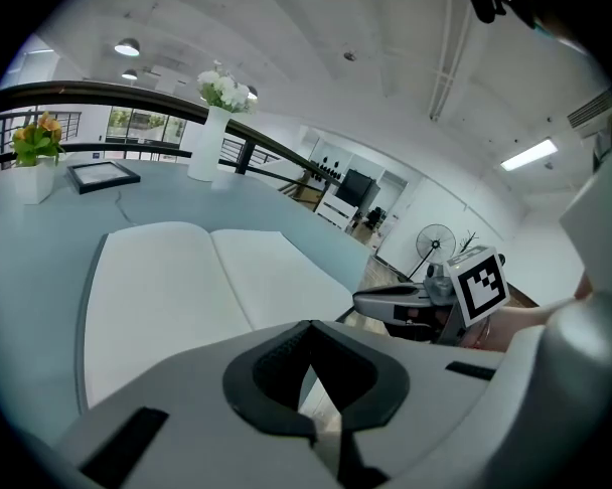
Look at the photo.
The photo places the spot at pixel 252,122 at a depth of 4.03 m.
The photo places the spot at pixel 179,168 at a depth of 0.43 m.
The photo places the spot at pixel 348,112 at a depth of 2.82 m.
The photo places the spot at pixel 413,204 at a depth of 2.76 m.
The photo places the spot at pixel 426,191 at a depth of 2.58 m.
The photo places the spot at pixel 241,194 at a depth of 0.47 m.
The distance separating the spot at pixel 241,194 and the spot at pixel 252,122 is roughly 5.45 m.
